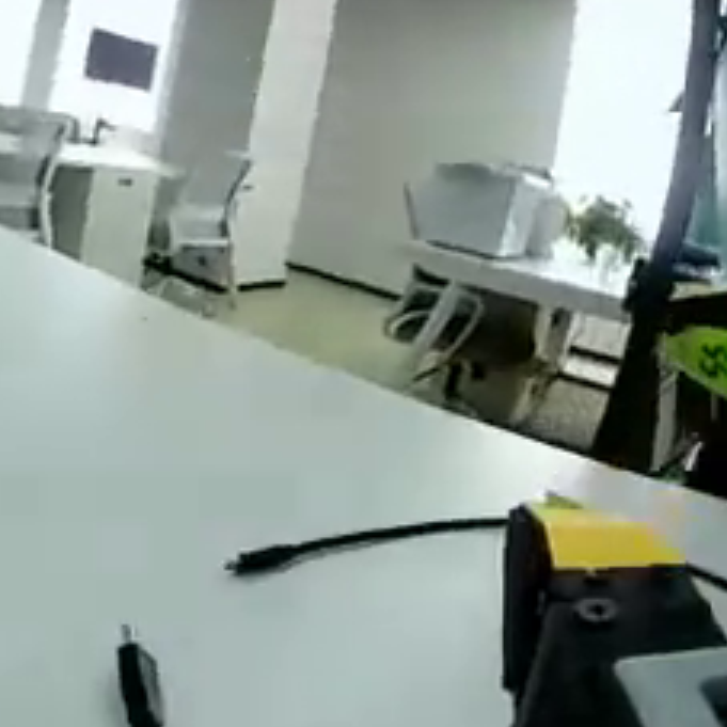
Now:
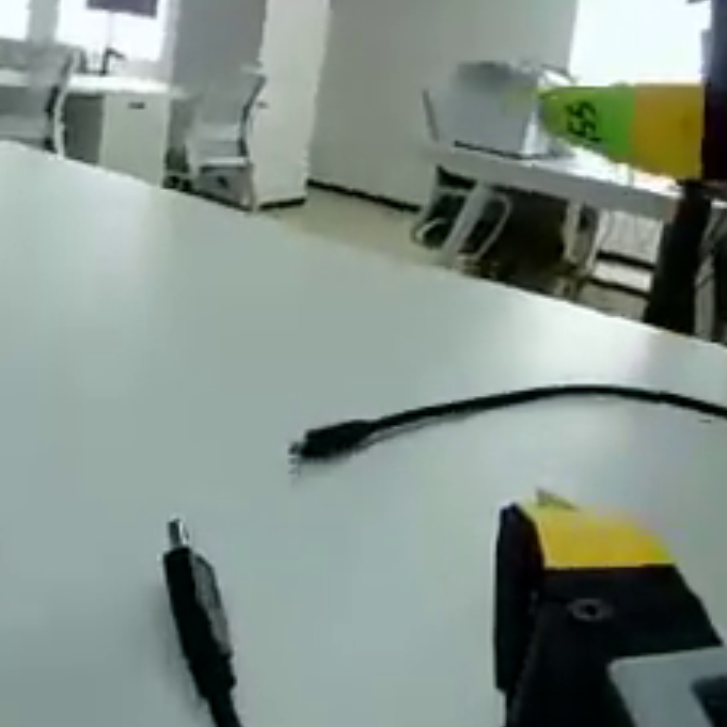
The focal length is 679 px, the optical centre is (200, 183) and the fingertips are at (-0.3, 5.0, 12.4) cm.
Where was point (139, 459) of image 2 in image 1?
[98, 566]
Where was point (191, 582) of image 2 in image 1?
[138, 674]
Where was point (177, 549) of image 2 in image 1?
[128, 644]
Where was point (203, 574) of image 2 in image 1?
[148, 669]
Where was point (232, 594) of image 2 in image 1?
[170, 690]
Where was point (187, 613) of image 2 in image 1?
[129, 703]
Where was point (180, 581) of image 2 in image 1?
[130, 672]
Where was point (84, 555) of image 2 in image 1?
[46, 646]
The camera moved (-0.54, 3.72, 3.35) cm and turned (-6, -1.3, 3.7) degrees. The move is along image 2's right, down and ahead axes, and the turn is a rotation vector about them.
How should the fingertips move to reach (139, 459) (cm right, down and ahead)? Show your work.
Match in image 1: (98, 566)
Lens distortion: too large to triangulate
Depth by eye ≈ 27.5 cm
Right of the camera ≈ -2.7 cm
Down from the camera ≈ 11.9 cm
From the fingertips = (right, down, depth) − fingertips = (-2.7, 11.9, 27.5) − (-0.3, 5.0, 12.4) = (-2.4, 6.9, 15.1) cm
If I closed now, would that point be between the fingertips? no
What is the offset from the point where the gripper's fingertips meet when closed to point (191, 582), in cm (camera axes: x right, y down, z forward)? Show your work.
Match in image 1: (138, 674)
Lens distortion: too large to triangulate
Depth by eye ≈ 18.3 cm
Right of the camera ≈ -0.3 cm
Down from the camera ≈ 12.3 cm
From the fingertips = (right, down, depth) − fingertips = (-0.3, 12.3, 18.3) − (-0.3, 5.0, 12.4) = (0.0, 7.3, 5.9) cm
If I closed now, would that point be between the fingertips? no
